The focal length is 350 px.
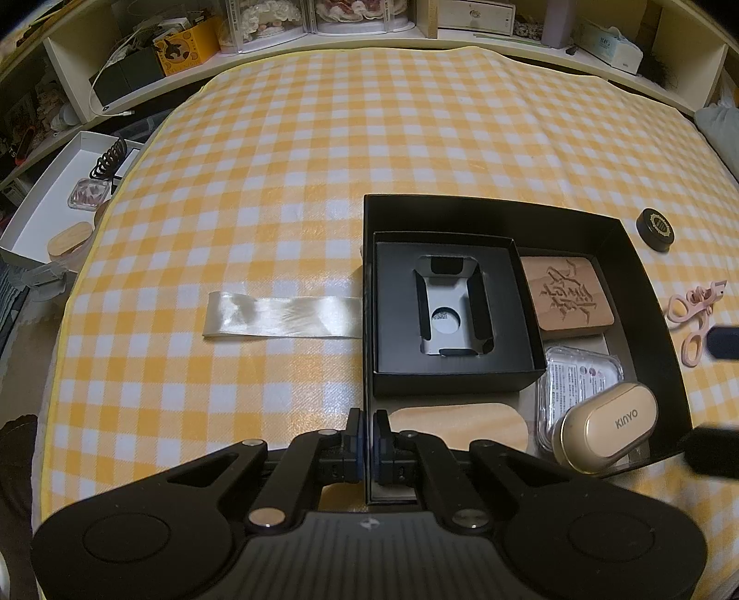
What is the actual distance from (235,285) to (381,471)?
0.633ft

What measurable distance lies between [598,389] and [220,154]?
0.41 meters

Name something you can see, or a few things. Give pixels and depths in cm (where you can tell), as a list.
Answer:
- clear plastic case (577, 374)
- pink eyelash curler (693, 314)
- white tray (50, 194)
- beige KINYO earbud case (609, 426): 14.7 cm
- satin ribbon (281, 316): 23.2 cm
- large black box (632, 288): 19.2 cm

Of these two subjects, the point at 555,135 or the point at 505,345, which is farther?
the point at 555,135

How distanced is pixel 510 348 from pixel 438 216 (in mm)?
95

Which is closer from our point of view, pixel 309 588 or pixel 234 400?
pixel 309 588

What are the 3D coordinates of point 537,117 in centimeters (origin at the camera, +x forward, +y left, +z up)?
(33.3, -21.5, 27.9)

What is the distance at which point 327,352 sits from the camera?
0.22 m

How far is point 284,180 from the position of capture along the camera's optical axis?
0.936 ft

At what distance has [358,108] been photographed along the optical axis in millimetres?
335

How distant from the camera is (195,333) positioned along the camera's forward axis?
0.744 ft

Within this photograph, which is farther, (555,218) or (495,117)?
(495,117)

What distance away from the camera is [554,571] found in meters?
0.04

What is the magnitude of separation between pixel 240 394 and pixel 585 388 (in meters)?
0.23

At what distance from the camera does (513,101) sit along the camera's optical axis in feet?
1.11

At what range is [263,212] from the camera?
0.888ft

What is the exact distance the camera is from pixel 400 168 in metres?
0.29

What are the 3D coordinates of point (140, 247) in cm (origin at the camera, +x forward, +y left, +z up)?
(25.7, 20.8, 8.1)
